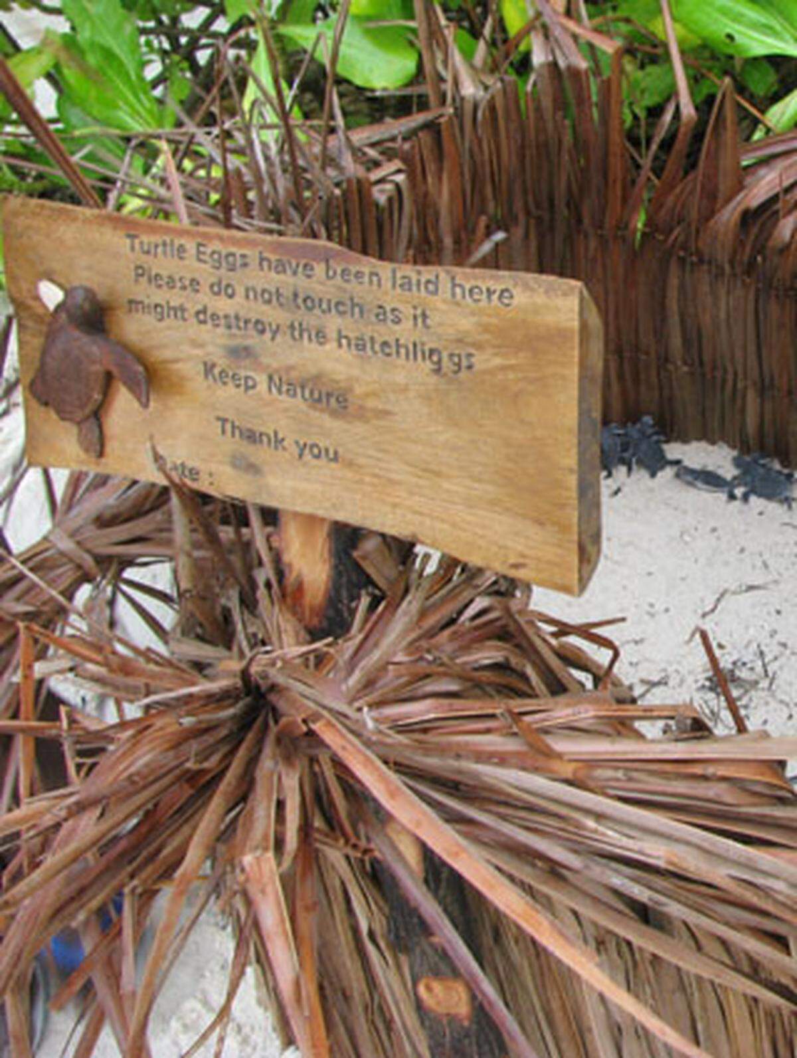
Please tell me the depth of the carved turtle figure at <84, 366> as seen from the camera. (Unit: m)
It's roughly 1.206 meters from the lens.
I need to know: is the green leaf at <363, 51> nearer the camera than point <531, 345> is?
No
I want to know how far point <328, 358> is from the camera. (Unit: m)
I'd estimate 1.119 meters.
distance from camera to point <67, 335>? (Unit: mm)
Looks like 1203 millimeters.
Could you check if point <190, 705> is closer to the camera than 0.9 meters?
No
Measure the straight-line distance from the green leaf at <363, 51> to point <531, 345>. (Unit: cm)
Looks like 79.8 centimeters.
